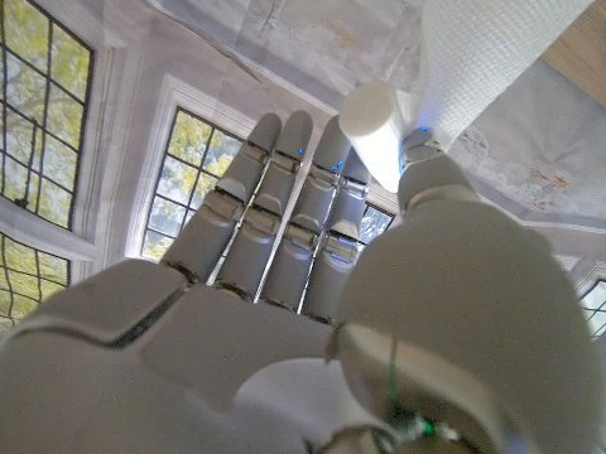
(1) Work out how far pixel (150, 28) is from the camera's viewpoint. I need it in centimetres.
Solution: About 37.2 centimetres from the camera.
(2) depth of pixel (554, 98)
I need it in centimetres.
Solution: It's about 50.7 centimetres away.
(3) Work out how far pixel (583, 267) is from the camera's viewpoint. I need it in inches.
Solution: It's about 26.6 inches away.
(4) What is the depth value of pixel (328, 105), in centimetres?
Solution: 43.7 centimetres from the camera.
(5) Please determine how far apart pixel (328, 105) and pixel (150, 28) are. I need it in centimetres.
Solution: 25.9 centimetres
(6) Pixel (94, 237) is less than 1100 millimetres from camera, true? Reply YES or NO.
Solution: YES
